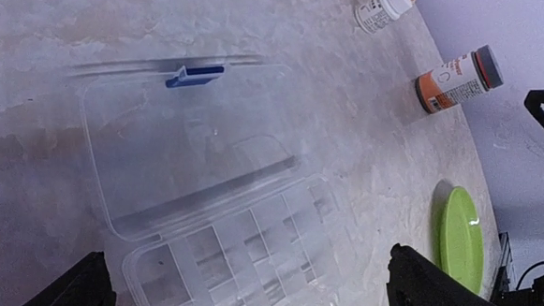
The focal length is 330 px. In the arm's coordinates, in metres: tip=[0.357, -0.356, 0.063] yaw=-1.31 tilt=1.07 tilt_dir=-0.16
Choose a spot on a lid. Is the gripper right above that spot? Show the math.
Lid: at (489, 65)
Going straight down, the gripper lands at: (174, 268)
Gap right in the image ≈ 0.310 m
Gap up in the image ≈ 0.180 m
Image right, in the arm's axes = (cos(yaw), sin(yaw)) = (cos(-1.31), sin(-1.31)) = (0.258, -0.966)
Image up, in the arm's axes = (-sin(yaw), cos(yaw)) = (0.966, 0.258)
Move = gap right · image right + gap up · image up = 0.310 · (0.258, -0.966) + 0.180 · (0.966, 0.258) = (0.254, -0.253) m
Goal = tip + move = (0.357, -0.356) + (0.254, -0.253) = (0.611, -0.609) m
Length of the move = √(0.254² + (-0.253)²) = 0.359 m
Lined up (within 0.02 m)? 0.359 ≥ 0.02, so no
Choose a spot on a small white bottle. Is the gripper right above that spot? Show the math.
Small white bottle: at (389, 5)
Going straight down, the gripper lands at: (174, 268)
Gap right in the image ≈ 0.193 m
Gap up in the image ≈ 0.236 m
Image right, in the arm's axes = (cos(yaw), sin(yaw)) = (cos(-1.31), sin(-1.31)) = (0.258, -0.966)
Image up, in the arm's axes = (-sin(yaw), cos(yaw)) = (0.966, 0.258)
Move = gap right · image right + gap up · image up = 0.193 · (0.258, -0.966) + 0.236 · (0.966, 0.258) = (0.278, -0.126) m
Goal = tip + move = (0.357, -0.356) + (0.278, -0.126) = (0.635, -0.482) m
Length of the move = √(0.278² + (-0.126)²) = 0.305 m
Lined up (within 0.02 m)? 0.305 ≥ 0.02, so no
